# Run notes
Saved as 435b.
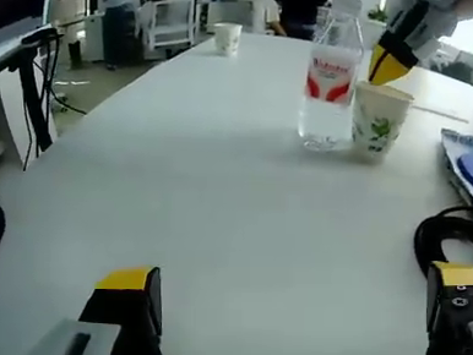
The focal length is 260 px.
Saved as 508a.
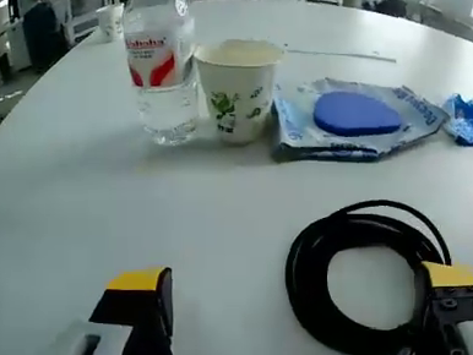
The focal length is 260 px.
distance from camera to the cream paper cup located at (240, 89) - 19 cm
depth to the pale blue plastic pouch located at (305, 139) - 23 cm
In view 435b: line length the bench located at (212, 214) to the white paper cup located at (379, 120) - 20 cm
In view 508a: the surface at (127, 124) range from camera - 27 cm
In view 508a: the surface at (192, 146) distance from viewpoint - 24 cm
